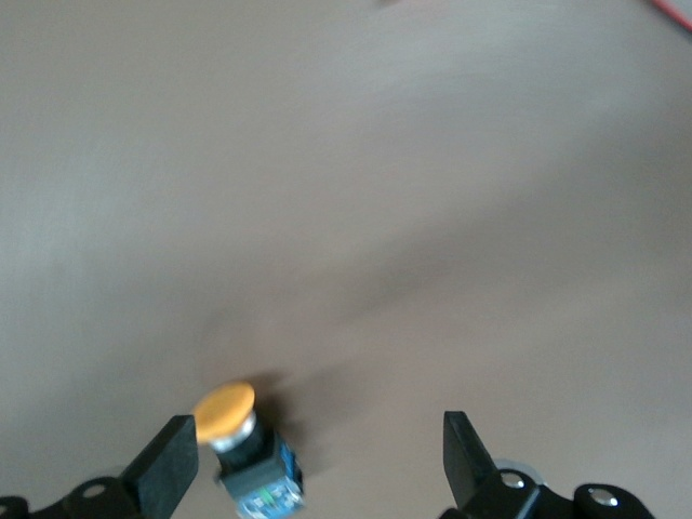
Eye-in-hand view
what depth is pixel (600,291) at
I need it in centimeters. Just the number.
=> 26.4
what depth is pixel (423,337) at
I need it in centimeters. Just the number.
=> 25.5
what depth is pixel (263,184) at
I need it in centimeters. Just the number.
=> 22.2
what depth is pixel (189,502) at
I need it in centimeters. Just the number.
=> 26.1
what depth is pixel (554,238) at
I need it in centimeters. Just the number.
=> 25.1
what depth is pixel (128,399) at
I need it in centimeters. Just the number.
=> 23.9
